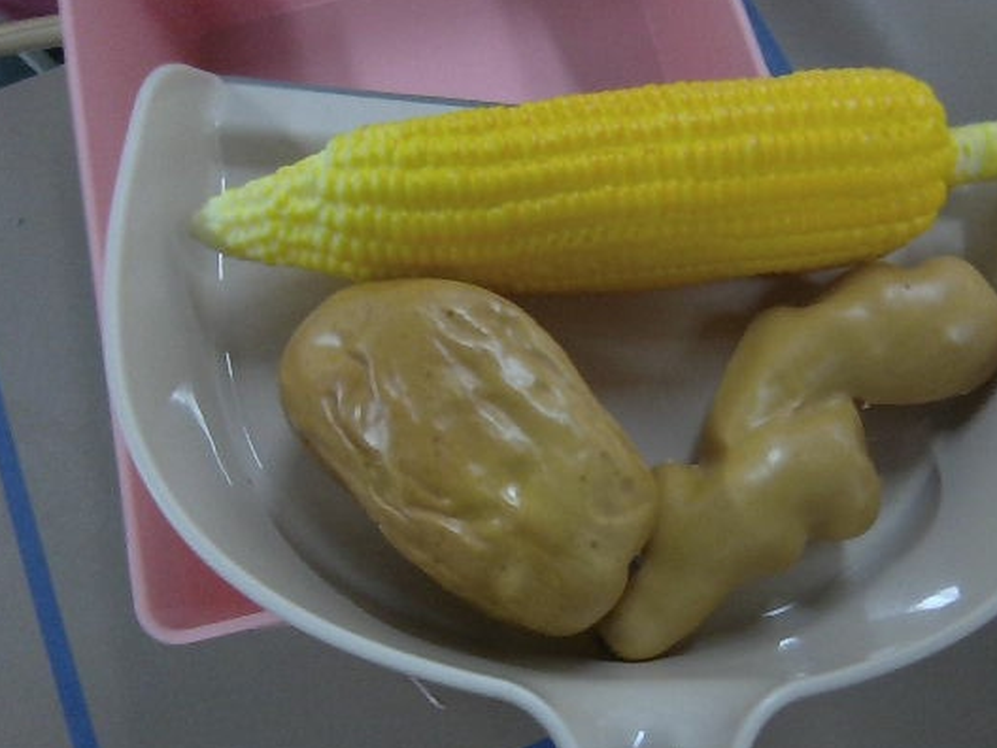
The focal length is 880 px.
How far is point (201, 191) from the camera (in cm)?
19.5
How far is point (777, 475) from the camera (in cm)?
18.2
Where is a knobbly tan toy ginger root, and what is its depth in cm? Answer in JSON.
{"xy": [784, 478], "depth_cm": 18.3}
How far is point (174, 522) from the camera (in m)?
0.155
